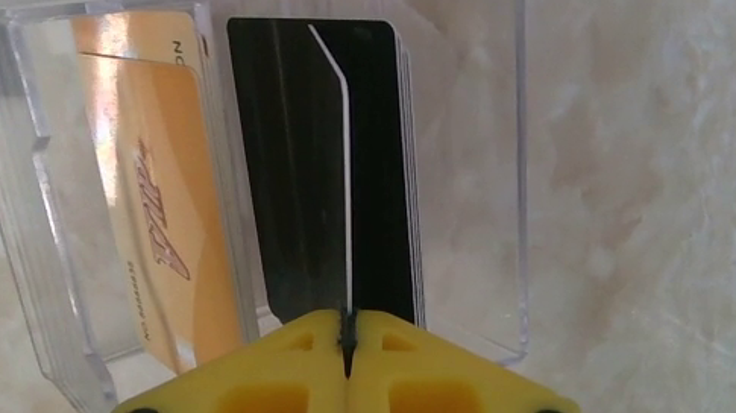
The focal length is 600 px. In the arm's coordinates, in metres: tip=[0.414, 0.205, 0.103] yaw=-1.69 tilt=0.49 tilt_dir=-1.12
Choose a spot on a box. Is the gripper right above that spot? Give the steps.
Box: at (337, 81)
Where the gripper would land: (227, 197)
Error right in the image ≈ 0.010 m
Error up in the image ≈ 0.038 m
Image right, in the arm's axes = (cos(yaw), sin(yaw)) = (cos(-1.69), sin(-1.69)) = (-0.119, -0.993)
Image up, in the arm's axes = (-sin(yaw), cos(yaw)) = (0.993, -0.119)
Move = error right × image right + error up × image up = 0.010 × (-0.119, -0.993) + 0.038 × (0.993, -0.119) = (0.037, -0.014) m
Target = tip + move = (0.414, 0.205) + (0.037, -0.014) = (0.451, 0.191) m
Length of the move = √(0.037² + (-0.014)²) = 0.040 m
Lined up (within 0.02 m)? 0.040 ≥ 0.02, so no
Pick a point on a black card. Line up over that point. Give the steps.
Black card: at (287, 82)
Where the gripper would land: (227, 197)
Error right in the image ≈ 0.007 m
Error up in the image ≈ 0.036 m
Image right, in the arm's axes = (cos(yaw), sin(yaw)) = (cos(-1.69), sin(-1.69)) = (-0.119, -0.993)
Image up, in the arm's axes = (-sin(yaw), cos(yaw)) = (0.993, -0.119)
Move = error right × image right + error up × image up = 0.007 × (-0.119, -0.993) + 0.036 × (0.993, -0.119) = (0.035, -0.011) m
Target = tip + move = (0.414, 0.205) + (0.035, -0.011) = (0.449, 0.194) m
Length of the move = √(0.035² + (-0.011)²) = 0.037 m
Lined up before moving (within 0.02 m)? 0.037 ≥ 0.02, so no
